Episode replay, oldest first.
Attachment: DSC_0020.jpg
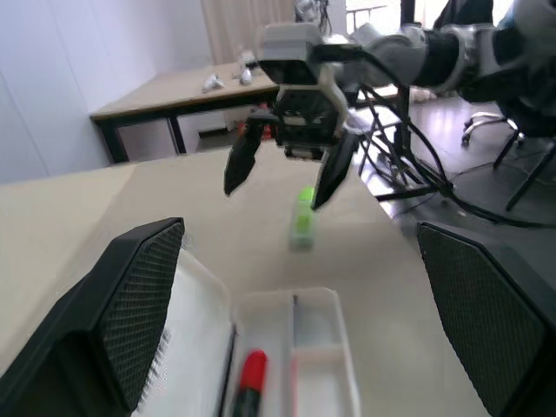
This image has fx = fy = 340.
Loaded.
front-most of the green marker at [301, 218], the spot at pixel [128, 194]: The green marker at [301, 218].
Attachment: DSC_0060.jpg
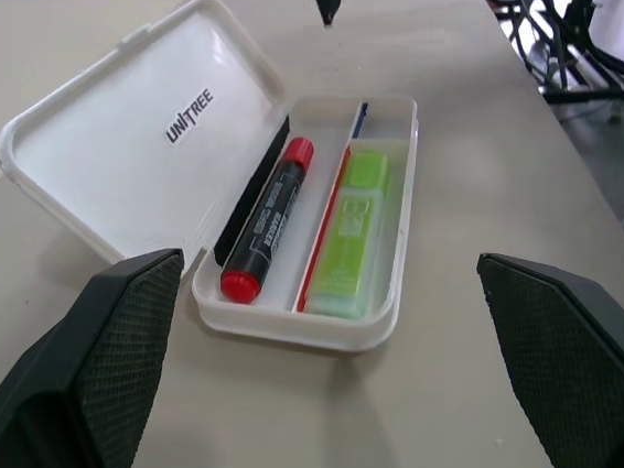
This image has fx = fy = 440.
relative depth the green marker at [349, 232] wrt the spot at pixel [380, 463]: 70 mm.
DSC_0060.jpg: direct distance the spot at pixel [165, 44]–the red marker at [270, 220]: 116 mm.
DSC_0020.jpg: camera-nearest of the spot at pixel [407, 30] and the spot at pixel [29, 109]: The spot at pixel [407, 30].
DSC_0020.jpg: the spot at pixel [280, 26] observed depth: 238 mm.
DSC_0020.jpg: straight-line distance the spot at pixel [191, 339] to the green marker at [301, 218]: 208 mm.
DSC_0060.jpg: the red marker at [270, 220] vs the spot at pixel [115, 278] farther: The red marker at [270, 220].
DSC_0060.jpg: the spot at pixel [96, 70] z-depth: 192 mm.
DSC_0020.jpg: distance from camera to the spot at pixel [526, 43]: 316 mm.
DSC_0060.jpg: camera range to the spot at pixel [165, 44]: 235 mm.
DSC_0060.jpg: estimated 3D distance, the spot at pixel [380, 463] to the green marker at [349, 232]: 101 mm.
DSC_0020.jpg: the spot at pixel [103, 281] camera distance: 64 mm.
